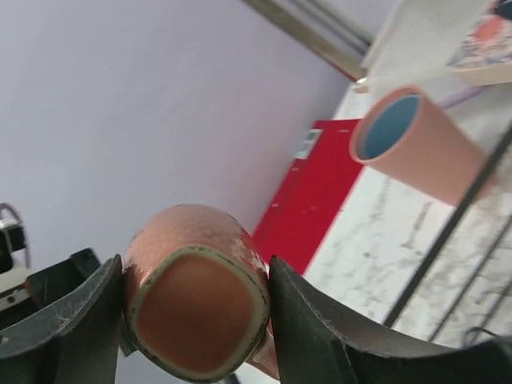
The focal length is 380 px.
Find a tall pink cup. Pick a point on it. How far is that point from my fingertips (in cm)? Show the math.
Where the fingertips would meet: pixel (199, 266), depth ≈ 14.9 cm
Tall pink cup: pixel (406, 139), depth ≈ 34.1 cm
Forward = object depth − fingertip depth = 34.1 − 14.9 = 19.2 cm
Right of the fingertips ≈ 18.6 cm
Down from the fingertips ≈ -8.8 cm
Total distance = √(forward² + right² + down²) = √(19.2² + 18.6² + (-8.8)²) = 28.1 cm
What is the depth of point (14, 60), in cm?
68.5
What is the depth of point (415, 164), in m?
0.359
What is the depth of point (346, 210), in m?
0.584
